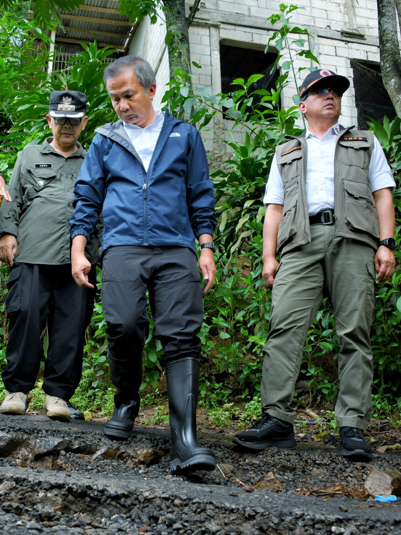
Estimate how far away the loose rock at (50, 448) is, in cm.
268.9
